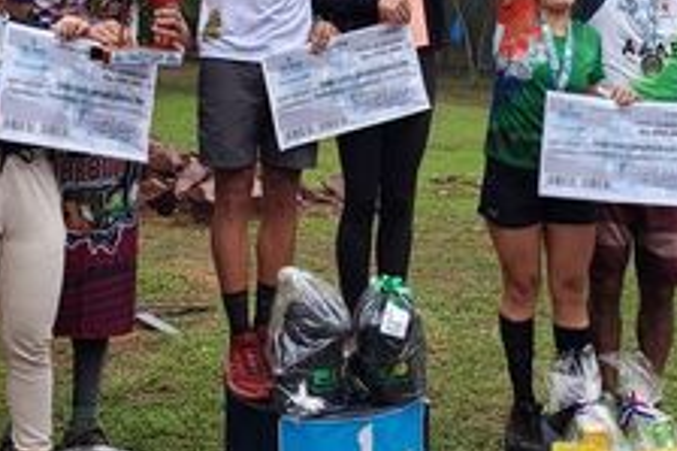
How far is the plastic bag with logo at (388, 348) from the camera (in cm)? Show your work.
Edge pixels: (388, 276), (388, 406)
True size ≈ 35.8 cm
Size in the image = 406 − 276 = 130 px
Focal length ≈ 1230 px
Distance from the camera = focal length × true size ÷ size in the image = 1230 × 35.8 ÷ 130 = 338.7 cm
